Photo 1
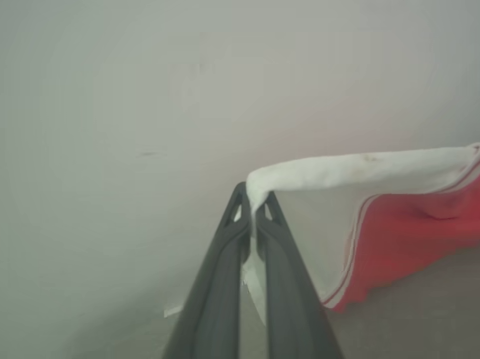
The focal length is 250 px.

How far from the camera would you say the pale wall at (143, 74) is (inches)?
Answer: 12.8
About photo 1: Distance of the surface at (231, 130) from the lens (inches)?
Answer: 14.6
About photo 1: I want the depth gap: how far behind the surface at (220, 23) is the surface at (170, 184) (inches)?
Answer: 4.1
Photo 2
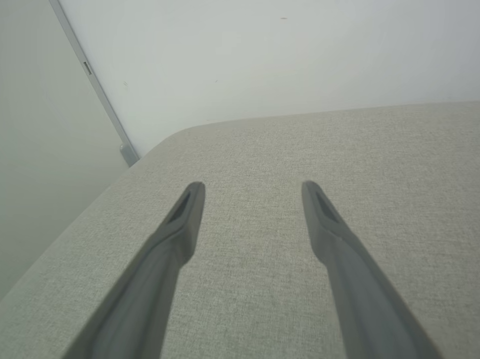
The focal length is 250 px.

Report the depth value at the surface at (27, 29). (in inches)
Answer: 24.0
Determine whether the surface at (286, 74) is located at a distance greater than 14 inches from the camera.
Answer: yes
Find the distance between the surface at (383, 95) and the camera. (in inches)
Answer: 22.4
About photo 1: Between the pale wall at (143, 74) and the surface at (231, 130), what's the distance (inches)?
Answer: 5.4
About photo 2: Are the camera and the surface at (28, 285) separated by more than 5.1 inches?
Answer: yes
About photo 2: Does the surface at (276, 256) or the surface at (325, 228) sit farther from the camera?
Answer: surface at (276, 256)
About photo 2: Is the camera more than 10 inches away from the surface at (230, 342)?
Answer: no
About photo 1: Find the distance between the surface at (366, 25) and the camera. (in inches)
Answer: 12.5
